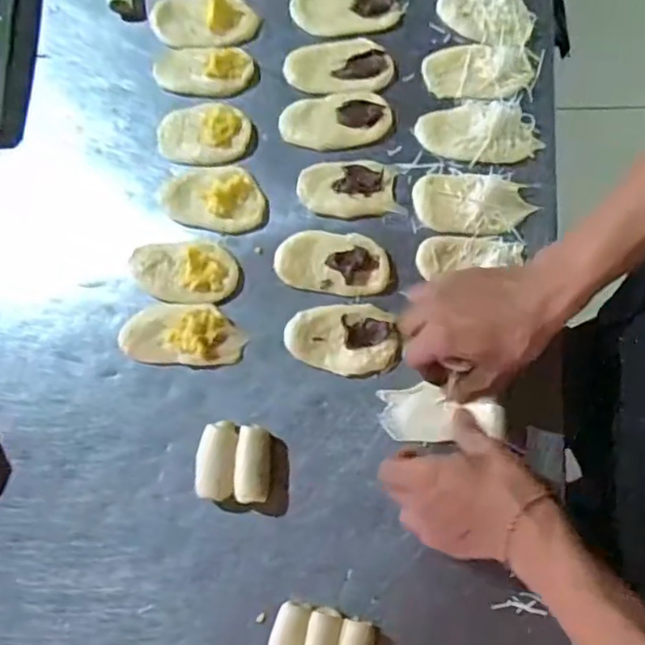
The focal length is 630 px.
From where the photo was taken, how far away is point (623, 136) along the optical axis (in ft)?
4.59

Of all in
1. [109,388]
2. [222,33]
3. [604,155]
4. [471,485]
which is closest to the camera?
[471,485]

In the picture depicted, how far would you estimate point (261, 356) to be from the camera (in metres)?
0.56

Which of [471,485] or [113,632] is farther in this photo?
[113,632]

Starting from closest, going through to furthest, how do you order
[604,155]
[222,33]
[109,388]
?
[109,388]
[222,33]
[604,155]

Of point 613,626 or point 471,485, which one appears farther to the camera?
point 471,485

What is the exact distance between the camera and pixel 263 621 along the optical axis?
50.6 centimetres

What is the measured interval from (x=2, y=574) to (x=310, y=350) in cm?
30.8

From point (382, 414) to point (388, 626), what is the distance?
16.8 centimetres

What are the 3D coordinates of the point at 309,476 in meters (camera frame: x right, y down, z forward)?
(-0.007, 0.129, 0.531)

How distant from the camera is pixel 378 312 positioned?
54.6 cm

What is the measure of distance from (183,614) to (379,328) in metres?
0.28

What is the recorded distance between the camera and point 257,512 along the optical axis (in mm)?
530

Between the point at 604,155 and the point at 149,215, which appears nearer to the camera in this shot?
the point at 149,215

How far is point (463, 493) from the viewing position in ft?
1.39

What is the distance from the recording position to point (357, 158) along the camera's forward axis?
0.58 m

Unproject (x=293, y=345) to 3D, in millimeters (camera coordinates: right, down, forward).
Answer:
(-20, 22, 552)

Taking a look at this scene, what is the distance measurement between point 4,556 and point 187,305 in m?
0.25

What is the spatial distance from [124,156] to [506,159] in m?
0.35

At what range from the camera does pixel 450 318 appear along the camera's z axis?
17.32 inches

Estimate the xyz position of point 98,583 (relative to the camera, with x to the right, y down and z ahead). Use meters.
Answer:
(-0.176, 0.214, 0.545)

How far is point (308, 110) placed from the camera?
597mm

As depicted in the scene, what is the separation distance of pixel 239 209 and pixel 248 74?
139mm
